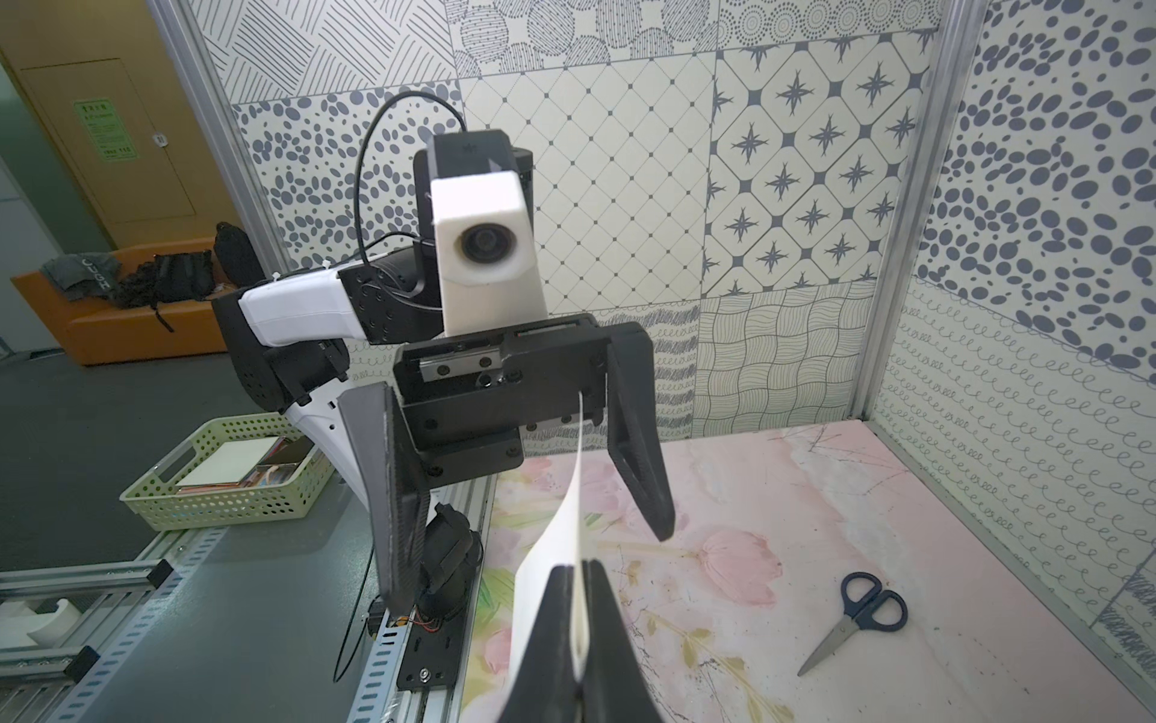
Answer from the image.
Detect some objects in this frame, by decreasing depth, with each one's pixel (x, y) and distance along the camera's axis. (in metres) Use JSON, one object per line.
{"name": "light green plastic basket", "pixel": [153, 497], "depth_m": 0.683}
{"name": "black scissors", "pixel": [858, 615], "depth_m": 0.493}

